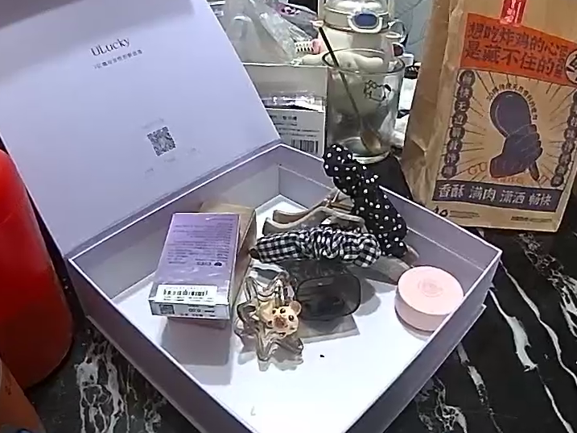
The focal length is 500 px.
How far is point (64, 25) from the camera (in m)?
0.333
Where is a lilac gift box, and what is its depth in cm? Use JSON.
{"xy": [280, 398], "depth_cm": 30.9}
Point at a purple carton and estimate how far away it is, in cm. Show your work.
Pixel: (199, 261)
Edge pixels: (159, 260), (234, 269)
Apparent span = √((234 − 159)² + (269 − 260)²) = 76 px
Actual span ≈ 5.1 cm
Distance = focal length × actual span ÷ apparent span = 500 × 5.1 ÷ 76 = 33.6 cm
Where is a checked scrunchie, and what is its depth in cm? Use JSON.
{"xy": [312, 245], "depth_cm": 35.0}
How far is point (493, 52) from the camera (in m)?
0.309
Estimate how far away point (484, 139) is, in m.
0.360
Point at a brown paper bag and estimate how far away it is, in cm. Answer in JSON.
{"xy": [505, 100], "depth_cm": 33.6}
